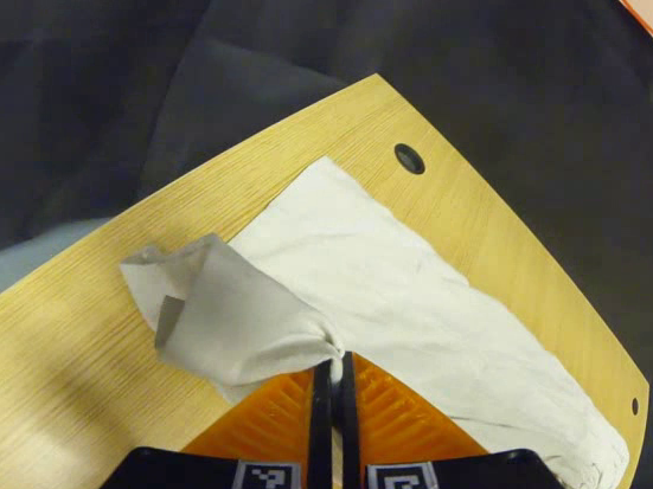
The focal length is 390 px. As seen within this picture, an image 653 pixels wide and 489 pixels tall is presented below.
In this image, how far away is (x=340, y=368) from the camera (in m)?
0.136

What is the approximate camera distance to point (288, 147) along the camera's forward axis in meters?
0.400

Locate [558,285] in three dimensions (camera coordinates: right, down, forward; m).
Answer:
(0.442, 0.105, 0.629)

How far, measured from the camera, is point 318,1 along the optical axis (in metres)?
0.447

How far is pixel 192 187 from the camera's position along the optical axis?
0.304 meters

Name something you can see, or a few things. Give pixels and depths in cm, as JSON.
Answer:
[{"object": "wooden table", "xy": [52, 367], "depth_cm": 17.9}]

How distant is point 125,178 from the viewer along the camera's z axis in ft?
2.247

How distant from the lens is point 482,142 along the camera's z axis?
0.587m

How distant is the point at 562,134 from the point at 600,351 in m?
0.518

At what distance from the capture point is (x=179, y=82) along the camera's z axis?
510 mm

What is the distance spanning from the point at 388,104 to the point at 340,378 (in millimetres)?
558

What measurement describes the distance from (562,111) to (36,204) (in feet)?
3.088

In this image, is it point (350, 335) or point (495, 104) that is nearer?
point (350, 335)

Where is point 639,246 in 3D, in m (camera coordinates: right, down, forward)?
(0.560, 0.029, 0.514)

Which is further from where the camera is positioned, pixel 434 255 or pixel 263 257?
pixel 434 255

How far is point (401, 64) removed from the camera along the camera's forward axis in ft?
1.817

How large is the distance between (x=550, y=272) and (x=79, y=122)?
2.861 feet
